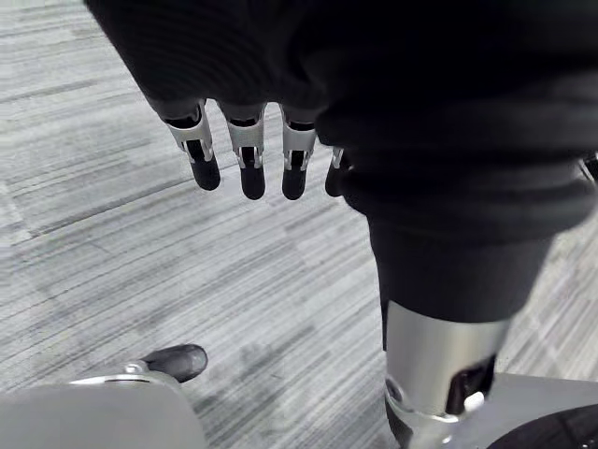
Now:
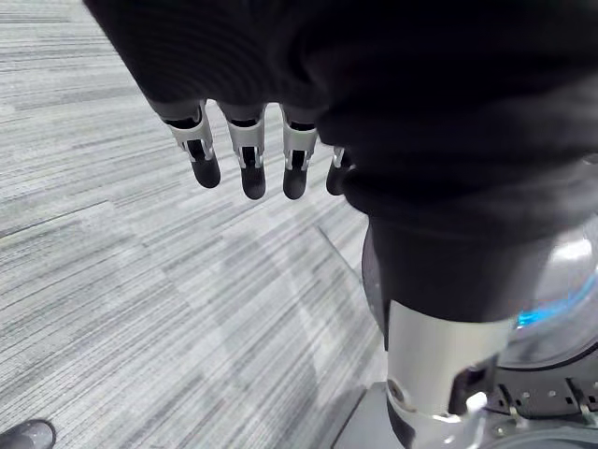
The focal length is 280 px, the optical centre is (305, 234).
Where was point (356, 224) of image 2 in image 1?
hidden
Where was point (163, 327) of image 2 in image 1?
[283, 279]
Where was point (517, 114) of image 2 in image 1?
on the gripper
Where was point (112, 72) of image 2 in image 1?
hidden
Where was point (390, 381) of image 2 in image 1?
on the gripper
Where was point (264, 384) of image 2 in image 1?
[366, 347]
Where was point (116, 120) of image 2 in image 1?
hidden
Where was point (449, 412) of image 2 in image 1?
on the gripper
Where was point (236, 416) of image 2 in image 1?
[340, 369]
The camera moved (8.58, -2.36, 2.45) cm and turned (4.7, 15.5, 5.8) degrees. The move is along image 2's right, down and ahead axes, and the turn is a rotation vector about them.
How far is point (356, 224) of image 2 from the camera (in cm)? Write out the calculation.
In image 1: hidden, so can't triangulate
Estimated depth ≈ 110.0 cm
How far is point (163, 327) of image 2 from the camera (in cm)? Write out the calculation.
In image 1: (283, 279)
Lens distortion: small
With the camera's turn undone = (283, 279) rotated by (-4.7, -15.5, -5.8) degrees = (209, 313)
Disparity in x = 209 - 163 = 46 px
Pixels from centre = 209 - 305 = -96 px
Depth = (focal length · move right - pixels from centre · move ahead) / disparity = (280 · 8.58 - (-96) · 2.45) / 46 = (2402.4 - (-235.2)) / 46 = 2637.6 / 46 = 57.3 cm
